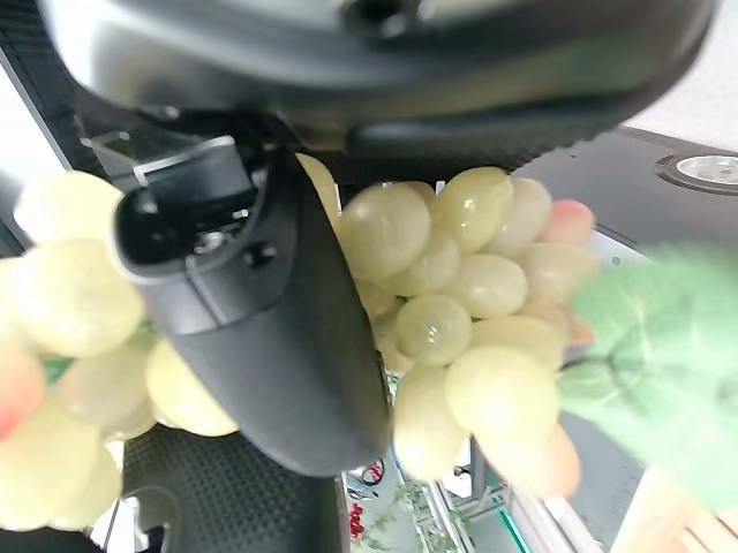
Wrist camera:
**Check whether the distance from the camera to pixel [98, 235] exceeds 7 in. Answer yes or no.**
no

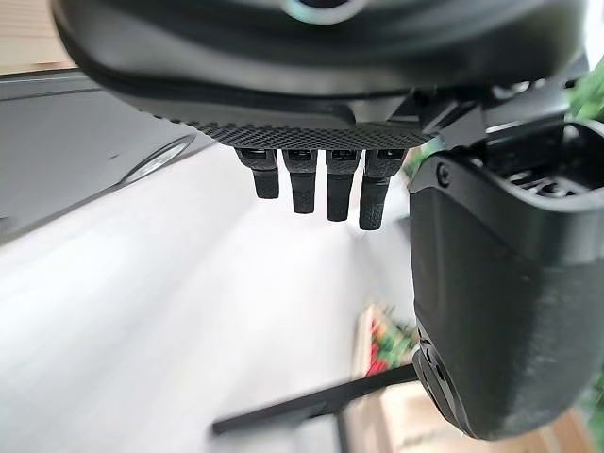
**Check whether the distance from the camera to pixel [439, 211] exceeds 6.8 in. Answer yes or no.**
no

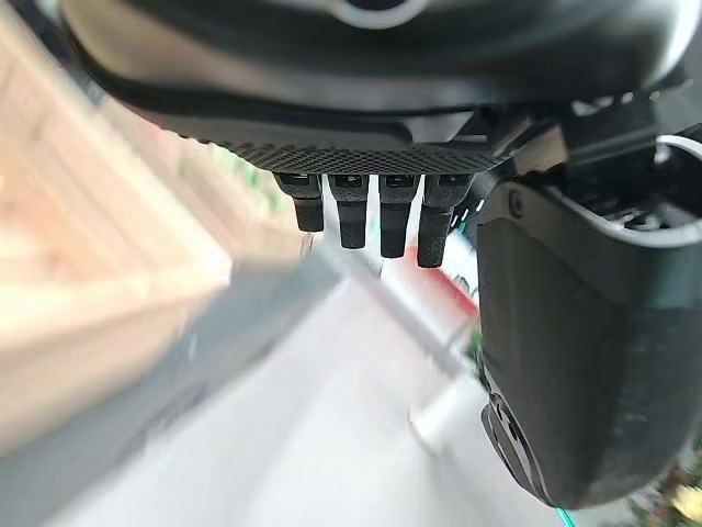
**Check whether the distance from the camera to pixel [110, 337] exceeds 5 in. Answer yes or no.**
yes

